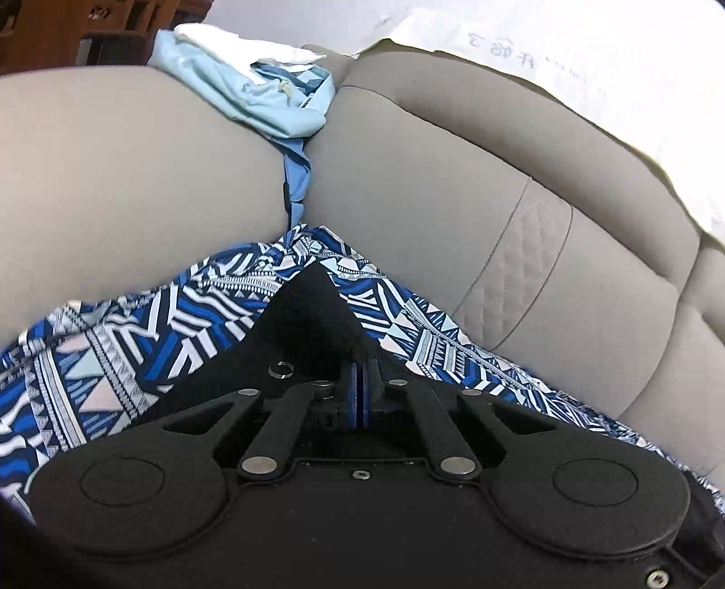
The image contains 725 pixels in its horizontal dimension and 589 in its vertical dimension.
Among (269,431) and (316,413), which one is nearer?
(269,431)

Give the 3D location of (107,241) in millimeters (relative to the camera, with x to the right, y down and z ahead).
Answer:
(-208, -37, 220)

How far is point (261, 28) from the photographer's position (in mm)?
727

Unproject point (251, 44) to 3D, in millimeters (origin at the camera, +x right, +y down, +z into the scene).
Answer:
(-199, -441, 480)

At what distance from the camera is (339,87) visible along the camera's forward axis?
20.21 inches

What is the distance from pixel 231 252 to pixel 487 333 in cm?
34.0

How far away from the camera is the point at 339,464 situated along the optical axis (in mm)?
62

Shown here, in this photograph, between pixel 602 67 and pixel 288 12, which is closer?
pixel 602 67

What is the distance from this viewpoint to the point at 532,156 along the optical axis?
0.411 metres

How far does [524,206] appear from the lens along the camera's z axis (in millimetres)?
405

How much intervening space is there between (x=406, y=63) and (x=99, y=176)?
0.440 metres

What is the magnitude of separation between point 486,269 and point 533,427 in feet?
1.212

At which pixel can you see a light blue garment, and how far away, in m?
(271, 103), 0.407 m

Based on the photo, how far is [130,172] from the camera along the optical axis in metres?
0.241

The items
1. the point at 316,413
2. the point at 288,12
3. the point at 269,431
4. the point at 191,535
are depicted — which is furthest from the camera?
the point at 288,12

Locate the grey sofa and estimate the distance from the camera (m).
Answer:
(430, 181), 0.431 m

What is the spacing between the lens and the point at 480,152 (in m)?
0.429

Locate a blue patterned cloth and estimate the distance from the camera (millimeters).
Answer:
(113, 343), 203 millimeters

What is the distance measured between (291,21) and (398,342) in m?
0.880

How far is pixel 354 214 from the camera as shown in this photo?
1.517ft
